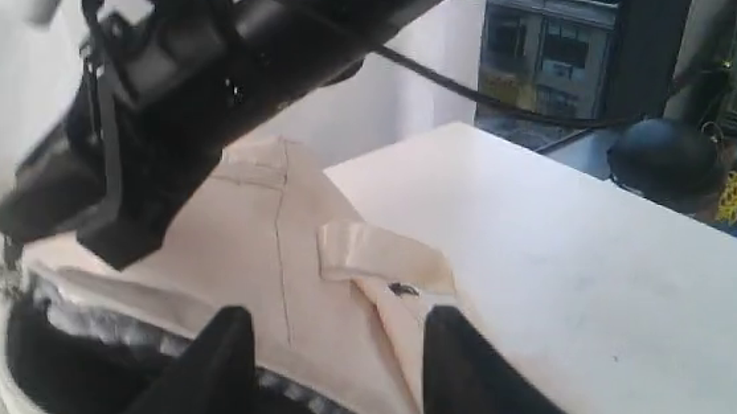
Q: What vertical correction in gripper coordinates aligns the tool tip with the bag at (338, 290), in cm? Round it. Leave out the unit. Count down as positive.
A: 14
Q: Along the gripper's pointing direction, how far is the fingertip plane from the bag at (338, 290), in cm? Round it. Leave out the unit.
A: 27
